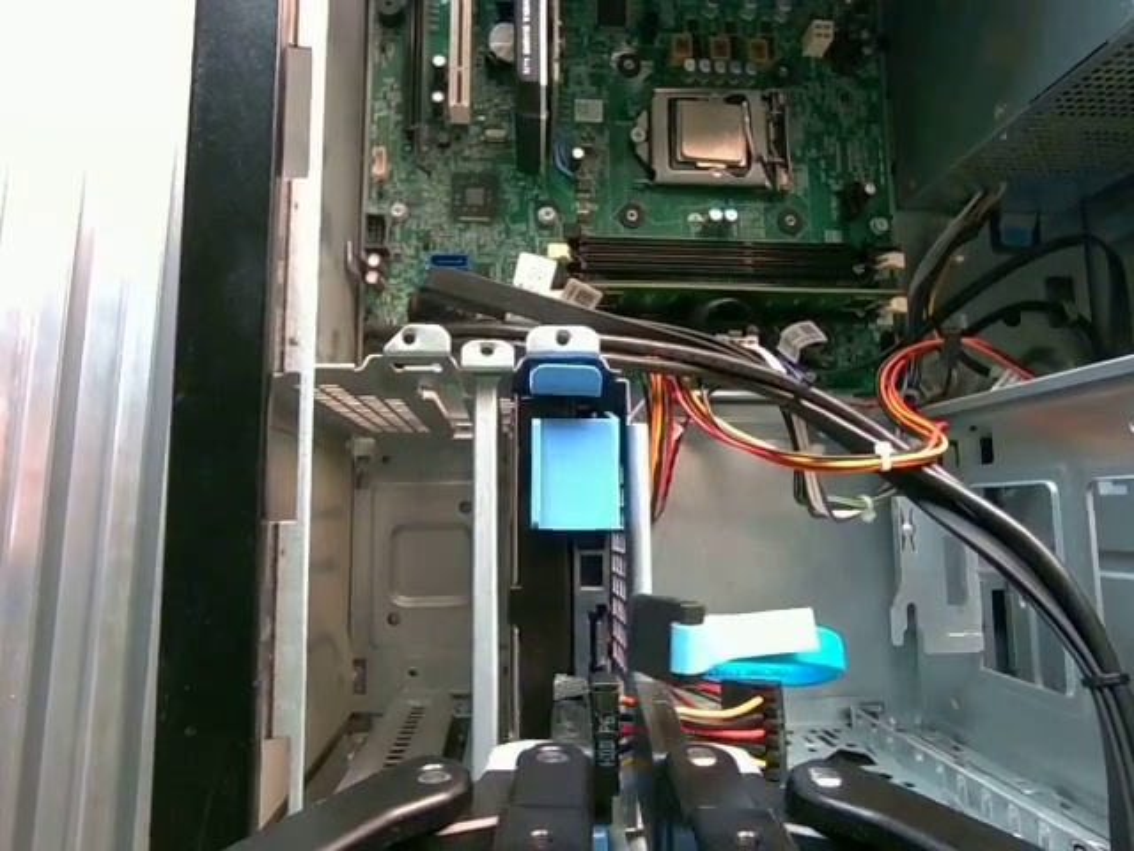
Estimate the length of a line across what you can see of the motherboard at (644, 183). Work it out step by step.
Real size ~ 25.1 cm
Endpoints: (365, 183), (888, 183)
Size in the image = 888 - 365 = 523 px
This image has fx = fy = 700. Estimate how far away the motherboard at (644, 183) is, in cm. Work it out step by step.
Depth = focal length * real size / size in the image = 700 * 25.1 / 523 = 33.6 cm
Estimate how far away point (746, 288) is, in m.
0.29
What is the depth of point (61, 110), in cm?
33.4
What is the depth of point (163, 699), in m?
0.14
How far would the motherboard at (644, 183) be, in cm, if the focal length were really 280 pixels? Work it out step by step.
Depth = focal length * real size / size in the image = 280 * 25.1 / 523 = 13.4 cm
